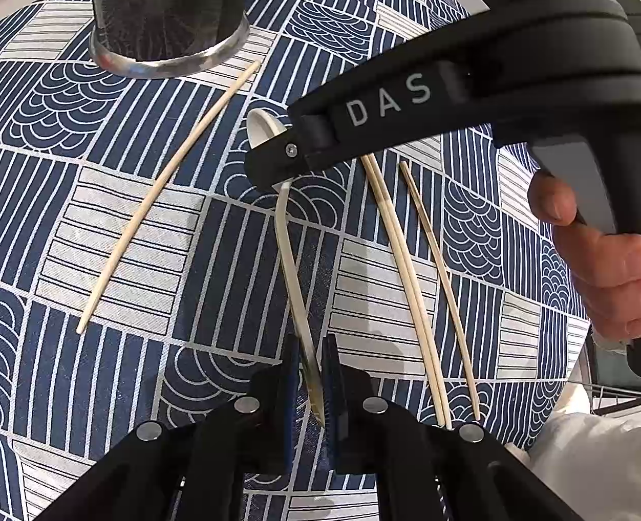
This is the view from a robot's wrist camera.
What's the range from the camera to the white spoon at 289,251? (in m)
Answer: ~0.158 m
